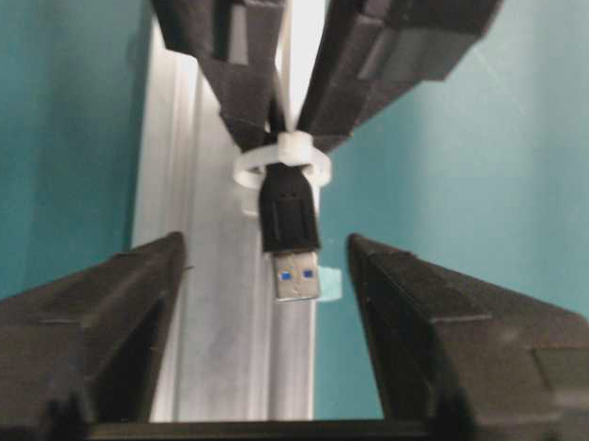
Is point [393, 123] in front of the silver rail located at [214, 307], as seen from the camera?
no
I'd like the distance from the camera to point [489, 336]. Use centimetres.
around 8.4 cm
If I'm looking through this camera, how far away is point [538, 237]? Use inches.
around 8.8 in
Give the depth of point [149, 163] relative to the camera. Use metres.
around 0.200 m
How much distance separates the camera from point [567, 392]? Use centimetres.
around 7.3 cm
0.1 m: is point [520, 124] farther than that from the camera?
yes
